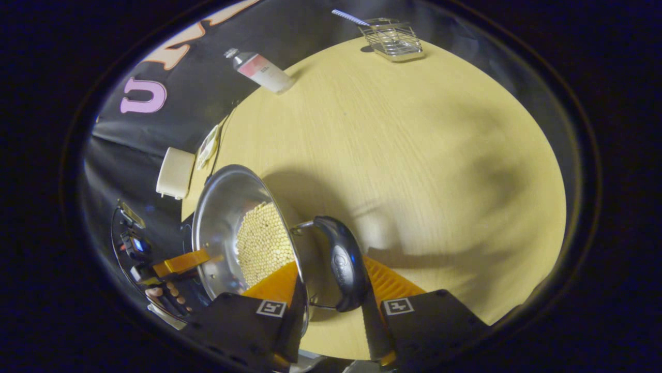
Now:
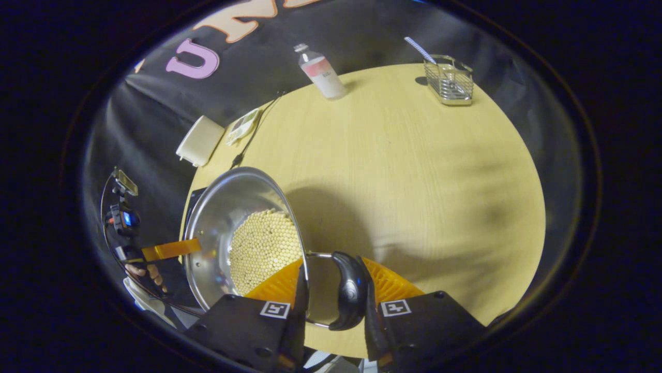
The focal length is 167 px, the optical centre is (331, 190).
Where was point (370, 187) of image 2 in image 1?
[335, 169]
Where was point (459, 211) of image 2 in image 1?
[452, 169]
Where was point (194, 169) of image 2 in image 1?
[179, 202]
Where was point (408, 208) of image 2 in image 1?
[387, 181]
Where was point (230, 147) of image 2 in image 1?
[201, 171]
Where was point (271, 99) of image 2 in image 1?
[228, 112]
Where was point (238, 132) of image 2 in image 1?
[205, 154]
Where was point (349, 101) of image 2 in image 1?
[297, 89]
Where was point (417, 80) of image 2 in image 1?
[362, 50]
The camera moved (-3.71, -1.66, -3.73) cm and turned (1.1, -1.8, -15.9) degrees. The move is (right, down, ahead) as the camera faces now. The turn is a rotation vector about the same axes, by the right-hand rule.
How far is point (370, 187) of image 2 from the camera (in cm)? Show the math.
Match in image 1: (335, 169)
Lens distortion: small
Without the rotation = (335, 169) rotated by (-1.1, 1.8, 15.9) degrees = (345, 175)
Shift in x = 345 − 370 = -25 px
Pixels from centre = 345 − 331 = 14 px
Depth = (focal length × move right − pixels from centre × move ahead) ÷ shift = (167 × (-3.71) − 14 × (-3.73)) ÷ (-25) = (-619.57 − (-52.22)) ÷ (-25) = -567.35 ÷ (-25) = 22.7 cm
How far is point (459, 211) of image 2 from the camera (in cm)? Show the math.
Match in image 1: (452, 169)
Lens distortion: too large to triangulate
Depth ≈ 16.6 cm
